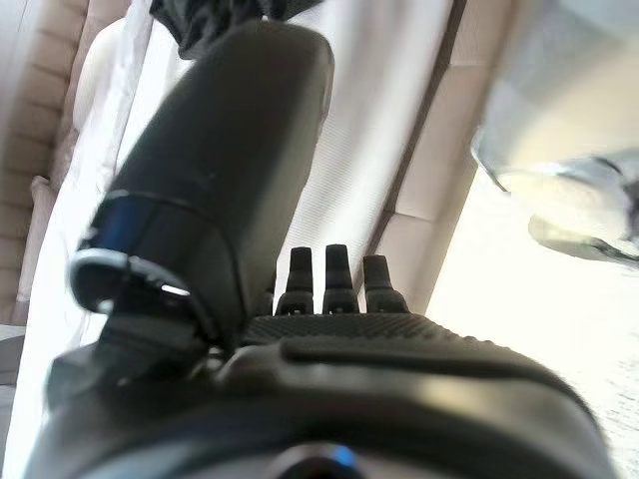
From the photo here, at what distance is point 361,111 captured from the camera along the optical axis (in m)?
0.391

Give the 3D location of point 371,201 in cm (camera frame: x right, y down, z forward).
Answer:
(10.2, -4.8, 40.5)

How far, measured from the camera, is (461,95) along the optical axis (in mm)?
406

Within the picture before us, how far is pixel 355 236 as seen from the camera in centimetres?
40.6

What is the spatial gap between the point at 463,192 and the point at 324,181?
0.187 meters

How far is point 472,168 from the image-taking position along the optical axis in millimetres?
406

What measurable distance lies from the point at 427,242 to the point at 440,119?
16.7cm

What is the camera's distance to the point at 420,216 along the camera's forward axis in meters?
0.417

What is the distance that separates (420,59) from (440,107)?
0.066 metres

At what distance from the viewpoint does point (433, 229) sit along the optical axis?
1.361ft

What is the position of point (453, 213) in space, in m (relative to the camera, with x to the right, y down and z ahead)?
(0.213, -0.032, 0.411)

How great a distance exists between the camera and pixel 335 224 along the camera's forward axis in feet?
1.315

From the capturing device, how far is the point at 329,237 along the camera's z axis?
40.1cm

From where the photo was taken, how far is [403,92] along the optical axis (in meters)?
0.396

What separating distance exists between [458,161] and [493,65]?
0.131 m

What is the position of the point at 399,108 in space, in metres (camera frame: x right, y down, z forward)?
(0.135, -0.168, 0.398)

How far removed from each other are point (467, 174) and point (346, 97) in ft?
0.622

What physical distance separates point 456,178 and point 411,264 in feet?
0.427
